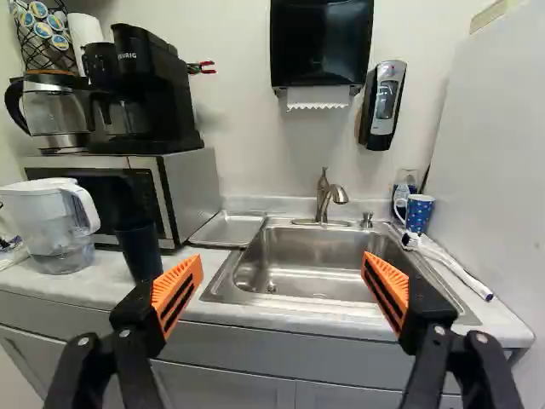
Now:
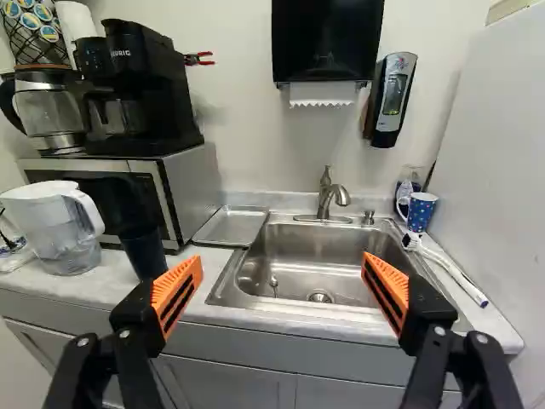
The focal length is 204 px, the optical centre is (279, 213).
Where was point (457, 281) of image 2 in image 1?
[460, 277]
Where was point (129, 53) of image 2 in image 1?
[135, 55]
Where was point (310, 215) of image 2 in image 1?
[308, 219]
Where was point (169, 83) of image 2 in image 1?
[172, 87]
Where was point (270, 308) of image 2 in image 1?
[268, 304]
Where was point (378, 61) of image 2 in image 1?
[370, 70]
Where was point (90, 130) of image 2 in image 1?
[93, 131]
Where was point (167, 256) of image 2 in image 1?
[162, 256]
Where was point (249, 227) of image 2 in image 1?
[247, 229]
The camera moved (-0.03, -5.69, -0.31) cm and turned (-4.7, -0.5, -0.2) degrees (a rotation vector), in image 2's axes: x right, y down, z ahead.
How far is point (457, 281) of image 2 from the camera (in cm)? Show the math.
Same point in image 1: (460, 277)
Lens distortion: small
Without the rotation = (460, 277) rotated by (4.7, 0.5, 0.2) degrees = (459, 260)
Disparity in y = 260 - 281 = -21 px
Pixels from centre = 260 - 213 = 47 px
Depth = (focal length × move down - pixels from centre × move ahead) / disparity = (204 × (-5.69) - 47 × (-0.31)) / (-21) = (-1160.76 - (-14.57)) / (-21) = -1146.19 / (-21) = 54.6 cm
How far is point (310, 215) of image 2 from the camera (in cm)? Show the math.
Same point in image 1: (308, 219)
Lens distortion: small
Without the rotation = (308, 219) rotated by (4.7, 0.5, 0.2) degrees = (310, 202)
Disparity in y = 202 - 215 = -13 px
Pixels from centre = 202 - 213 = -11 px
Depth = (focal length × move down - pixels from centre × move ahead) / disparity = (204 × (-5.69) - (-11) × (-0.31)) / (-13) = (-1160.76 - 3.41) / (-13) = -1164.17 / (-13) = 89.6 cm
